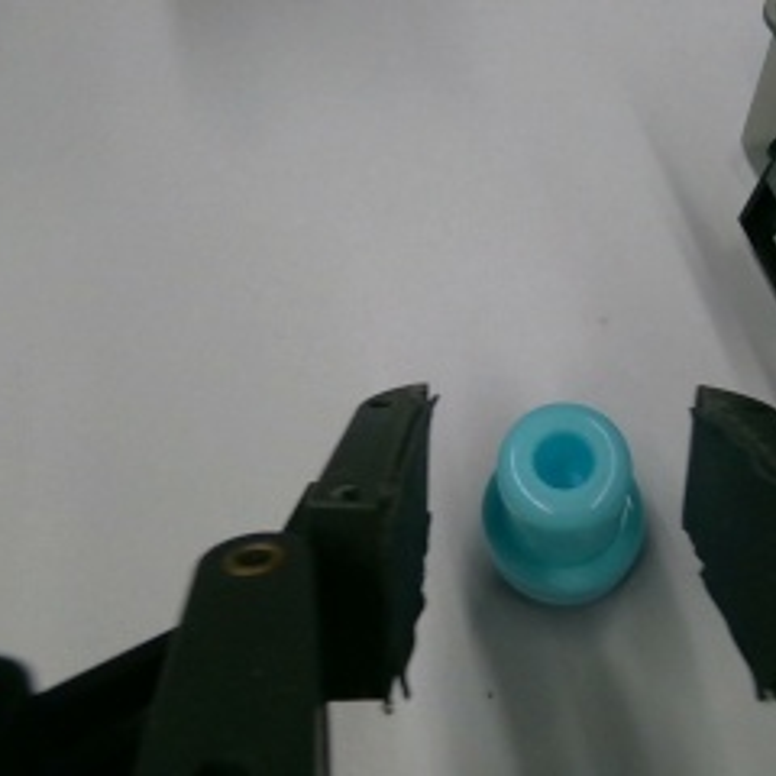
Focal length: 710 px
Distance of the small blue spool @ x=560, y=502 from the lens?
It's about 0.088 m away.

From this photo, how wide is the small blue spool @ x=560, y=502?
Somewhere near 0.025 m.

